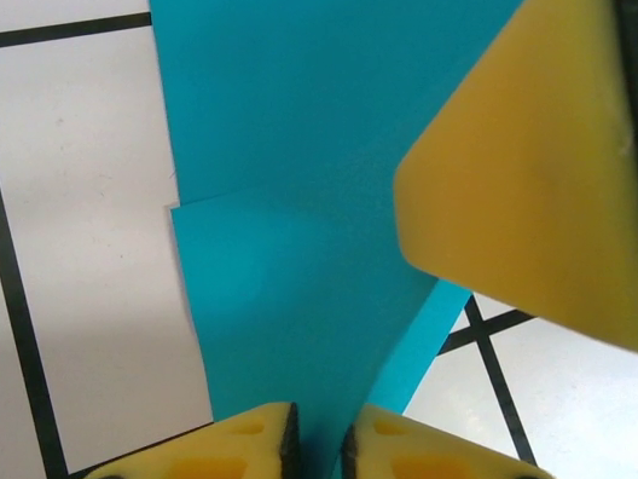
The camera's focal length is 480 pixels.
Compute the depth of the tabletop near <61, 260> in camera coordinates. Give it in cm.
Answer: About 10.3cm.
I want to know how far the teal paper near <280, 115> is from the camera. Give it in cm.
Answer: Depth: 11.9cm.
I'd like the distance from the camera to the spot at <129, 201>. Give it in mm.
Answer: Maybe 109mm.
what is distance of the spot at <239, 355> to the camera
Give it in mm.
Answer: 104mm or so.
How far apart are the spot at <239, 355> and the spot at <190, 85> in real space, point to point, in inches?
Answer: Around 2.6in.
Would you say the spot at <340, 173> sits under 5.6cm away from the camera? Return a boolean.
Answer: false
